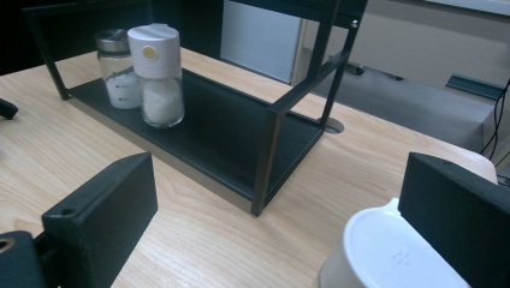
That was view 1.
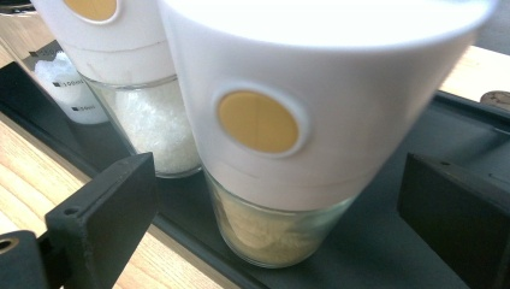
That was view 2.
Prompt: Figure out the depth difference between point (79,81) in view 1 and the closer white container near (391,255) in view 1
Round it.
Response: 34 centimeters

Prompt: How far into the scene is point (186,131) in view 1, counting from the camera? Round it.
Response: 31 centimeters

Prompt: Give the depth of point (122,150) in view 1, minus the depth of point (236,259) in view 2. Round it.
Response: 16 centimeters

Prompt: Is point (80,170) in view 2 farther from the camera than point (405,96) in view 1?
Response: no

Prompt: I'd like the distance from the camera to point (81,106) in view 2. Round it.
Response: 19 centimeters

